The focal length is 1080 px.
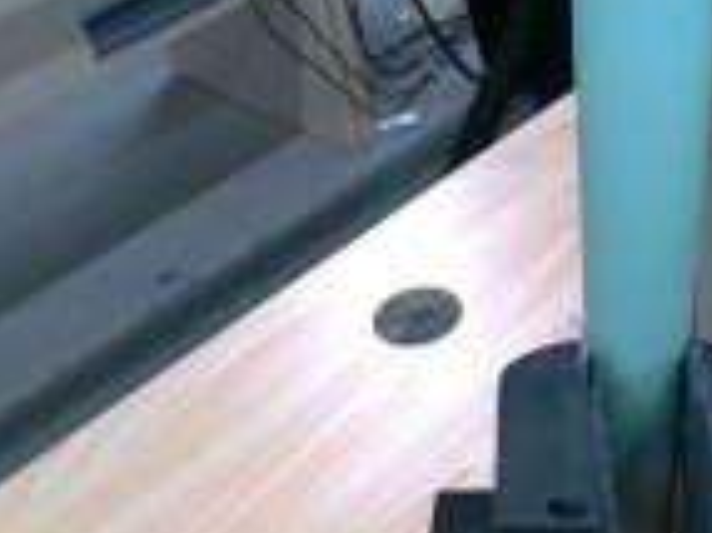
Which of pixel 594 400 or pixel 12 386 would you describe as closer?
pixel 594 400

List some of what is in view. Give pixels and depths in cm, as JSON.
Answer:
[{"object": "teal spatula", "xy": [649, 77], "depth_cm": 8.1}]

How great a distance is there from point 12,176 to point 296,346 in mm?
1578

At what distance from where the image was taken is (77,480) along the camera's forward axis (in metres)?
0.553

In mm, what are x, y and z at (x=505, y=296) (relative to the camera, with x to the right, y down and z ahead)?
(83, 17, 591)

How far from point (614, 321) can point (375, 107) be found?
5.956ft

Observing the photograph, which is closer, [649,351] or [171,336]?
[649,351]

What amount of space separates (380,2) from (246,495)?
5.535 ft

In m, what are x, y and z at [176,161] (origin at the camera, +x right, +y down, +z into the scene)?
(-0.300, -0.177, 1.982)

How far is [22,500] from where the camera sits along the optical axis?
1.809 ft

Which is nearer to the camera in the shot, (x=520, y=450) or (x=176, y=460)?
(x=520, y=450)

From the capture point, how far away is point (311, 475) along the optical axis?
0.520m

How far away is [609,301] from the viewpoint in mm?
93

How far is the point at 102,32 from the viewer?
1549 millimetres

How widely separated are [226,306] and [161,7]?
421mm

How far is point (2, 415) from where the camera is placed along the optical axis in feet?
5.058

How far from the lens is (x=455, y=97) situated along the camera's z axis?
6.417ft

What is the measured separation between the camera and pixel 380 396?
0.552 m
